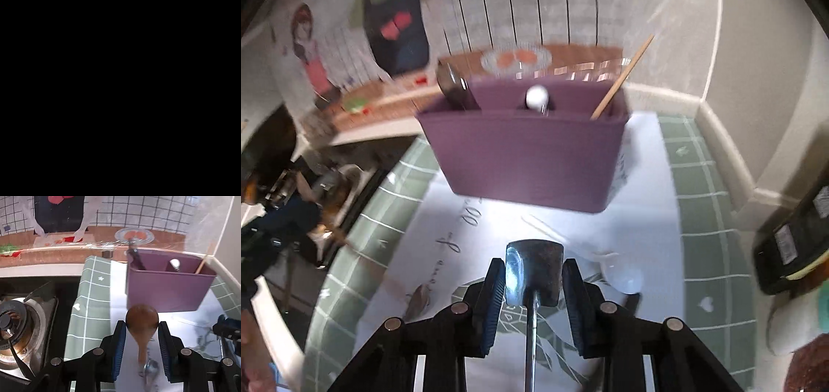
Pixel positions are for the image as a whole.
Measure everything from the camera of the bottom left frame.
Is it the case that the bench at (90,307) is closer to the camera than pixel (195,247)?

Yep

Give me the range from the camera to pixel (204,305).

32.8 cm

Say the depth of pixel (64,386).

6.1 cm

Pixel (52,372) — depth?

6.3 cm

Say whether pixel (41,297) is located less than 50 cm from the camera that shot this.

Yep

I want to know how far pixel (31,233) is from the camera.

35.8 cm

